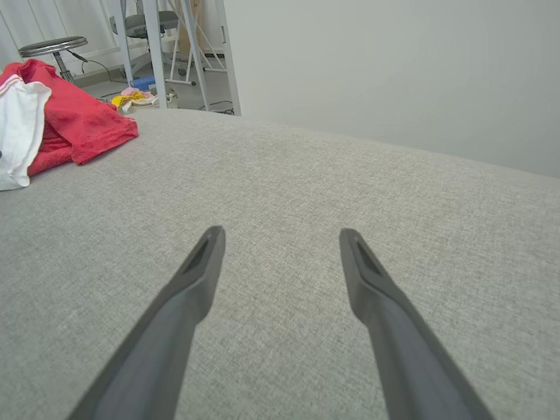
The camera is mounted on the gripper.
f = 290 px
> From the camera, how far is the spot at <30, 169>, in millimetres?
293 millimetres.
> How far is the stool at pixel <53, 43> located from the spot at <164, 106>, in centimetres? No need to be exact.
71 centimetres.
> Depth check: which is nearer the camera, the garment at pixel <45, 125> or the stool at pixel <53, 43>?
The garment.
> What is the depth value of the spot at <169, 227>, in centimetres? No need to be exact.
21 centimetres.
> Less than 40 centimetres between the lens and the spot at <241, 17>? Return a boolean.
False
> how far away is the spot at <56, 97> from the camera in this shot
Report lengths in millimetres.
326 millimetres.
